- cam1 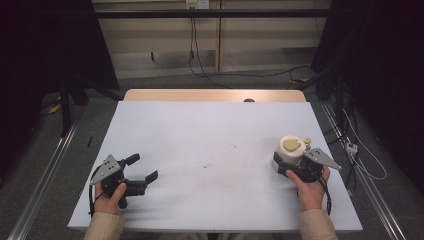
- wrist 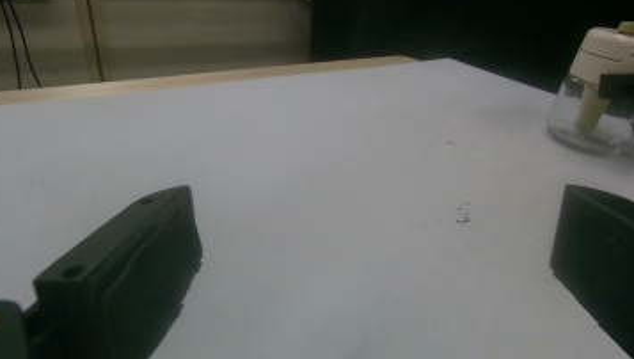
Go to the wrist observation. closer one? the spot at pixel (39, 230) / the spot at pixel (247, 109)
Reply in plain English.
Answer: The spot at pixel (39, 230) is closer.
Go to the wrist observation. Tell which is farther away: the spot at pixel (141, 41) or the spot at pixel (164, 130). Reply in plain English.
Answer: the spot at pixel (141, 41)
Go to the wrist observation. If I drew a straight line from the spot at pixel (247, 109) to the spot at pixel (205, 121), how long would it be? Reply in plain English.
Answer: Just about 5.0 cm.
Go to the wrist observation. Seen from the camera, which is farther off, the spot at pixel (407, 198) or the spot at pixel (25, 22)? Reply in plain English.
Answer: I think the spot at pixel (25, 22).
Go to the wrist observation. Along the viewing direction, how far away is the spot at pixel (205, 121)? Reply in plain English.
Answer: 35.3 cm or so.
